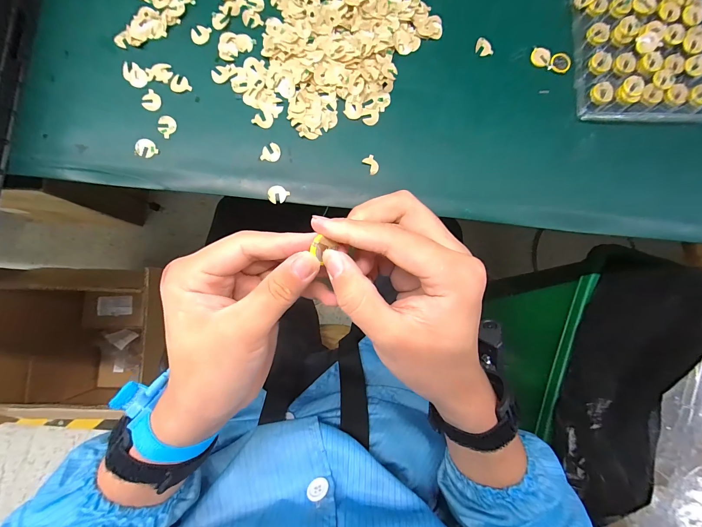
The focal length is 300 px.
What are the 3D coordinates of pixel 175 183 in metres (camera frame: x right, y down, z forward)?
(-0.173, -0.078, 0.298)

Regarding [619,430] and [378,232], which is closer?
[378,232]

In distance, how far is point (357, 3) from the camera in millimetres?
303

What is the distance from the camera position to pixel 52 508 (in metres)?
0.21

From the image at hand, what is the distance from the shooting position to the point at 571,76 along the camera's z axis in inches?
12.11

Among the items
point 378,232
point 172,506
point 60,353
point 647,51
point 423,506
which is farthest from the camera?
point 60,353

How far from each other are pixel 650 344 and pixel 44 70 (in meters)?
0.69

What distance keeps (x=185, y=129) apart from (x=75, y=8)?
16.4 centimetres

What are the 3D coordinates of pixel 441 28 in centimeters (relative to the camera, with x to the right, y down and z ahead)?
(9.3, -24.1, 31.0)

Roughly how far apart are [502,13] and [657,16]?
0.496 ft

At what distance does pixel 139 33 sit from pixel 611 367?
0.64 metres

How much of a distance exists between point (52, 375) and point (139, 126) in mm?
786

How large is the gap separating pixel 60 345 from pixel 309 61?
0.91m

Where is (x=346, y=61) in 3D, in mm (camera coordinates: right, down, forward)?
(-5, -201, 302)

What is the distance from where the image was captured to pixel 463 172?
309mm

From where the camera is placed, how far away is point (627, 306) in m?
0.39

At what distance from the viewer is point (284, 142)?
30.0 centimetres

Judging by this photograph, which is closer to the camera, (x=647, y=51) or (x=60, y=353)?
(x=647, y=51)

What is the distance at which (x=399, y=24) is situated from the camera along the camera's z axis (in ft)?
0.99

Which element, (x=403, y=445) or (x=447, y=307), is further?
(x=403, y=445)

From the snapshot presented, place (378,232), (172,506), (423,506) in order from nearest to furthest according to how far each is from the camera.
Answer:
(378,232) → (172,506) → (423,506)

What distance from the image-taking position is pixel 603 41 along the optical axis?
0.984ft

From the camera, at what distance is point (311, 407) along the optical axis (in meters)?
0.37
